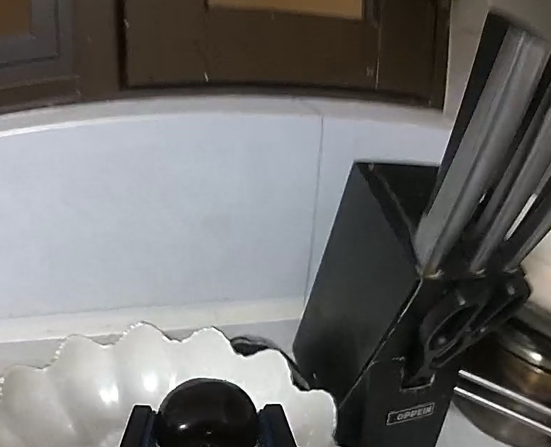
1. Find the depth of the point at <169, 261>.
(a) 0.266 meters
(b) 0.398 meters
(b)
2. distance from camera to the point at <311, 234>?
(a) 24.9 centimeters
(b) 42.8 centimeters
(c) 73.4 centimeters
(b)
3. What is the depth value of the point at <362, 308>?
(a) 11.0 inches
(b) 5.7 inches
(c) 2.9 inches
(a)
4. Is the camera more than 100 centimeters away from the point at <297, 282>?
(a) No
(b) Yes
(a)
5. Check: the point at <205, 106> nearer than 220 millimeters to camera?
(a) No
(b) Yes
(a)
